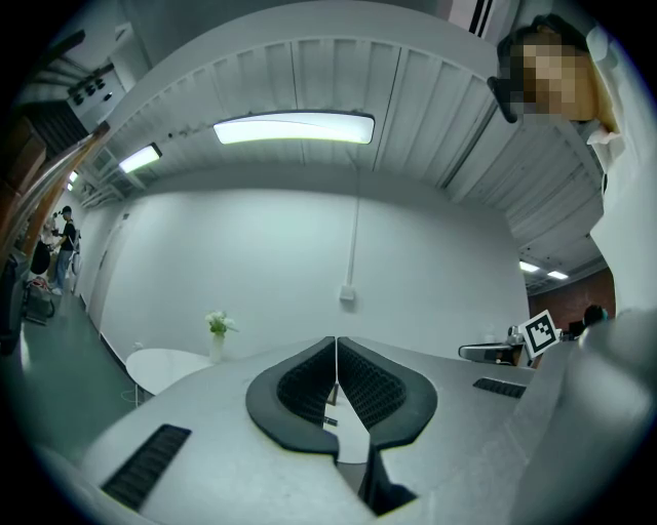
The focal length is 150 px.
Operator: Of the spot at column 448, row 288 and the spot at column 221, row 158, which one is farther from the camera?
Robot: the spot at column 221, row 158
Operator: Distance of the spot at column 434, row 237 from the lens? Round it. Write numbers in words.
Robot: one hundred twenty-four centimetres
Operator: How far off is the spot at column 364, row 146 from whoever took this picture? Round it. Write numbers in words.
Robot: one hundred twenty-four centimetres
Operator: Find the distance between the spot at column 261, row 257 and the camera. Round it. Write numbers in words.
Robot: one hundred ten centimetres
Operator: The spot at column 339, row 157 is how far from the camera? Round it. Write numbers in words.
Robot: one hundred forty centimetres
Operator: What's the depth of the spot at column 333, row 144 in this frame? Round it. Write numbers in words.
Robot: one hundred twenty-seven centimetres
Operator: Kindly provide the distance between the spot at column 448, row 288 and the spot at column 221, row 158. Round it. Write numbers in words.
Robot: two hundred seventy-four centimetres
